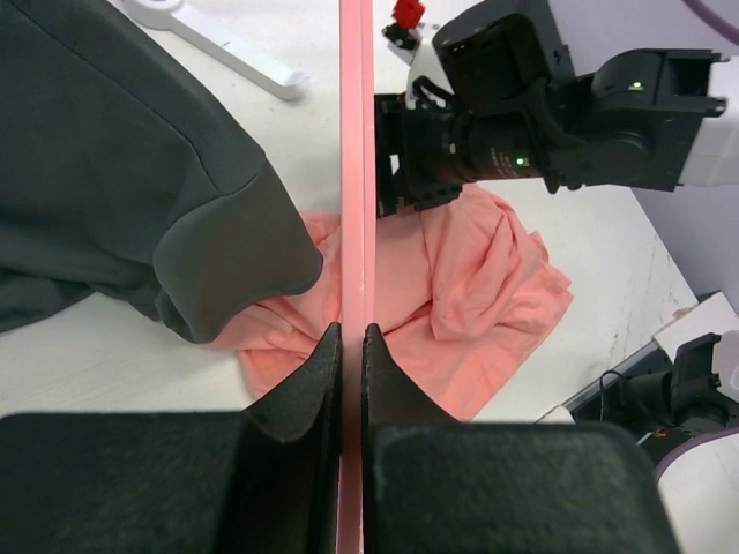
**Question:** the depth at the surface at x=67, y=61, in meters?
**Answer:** 0.175 meters

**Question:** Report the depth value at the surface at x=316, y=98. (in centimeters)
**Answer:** 54.2 centimeters

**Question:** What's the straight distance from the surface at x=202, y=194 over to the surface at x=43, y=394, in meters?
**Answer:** 0.255 meters

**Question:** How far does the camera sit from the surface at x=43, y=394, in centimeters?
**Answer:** 34.3 centimeters

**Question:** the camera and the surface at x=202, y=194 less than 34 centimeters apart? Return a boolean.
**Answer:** true

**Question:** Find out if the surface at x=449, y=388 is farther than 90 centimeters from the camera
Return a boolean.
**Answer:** false

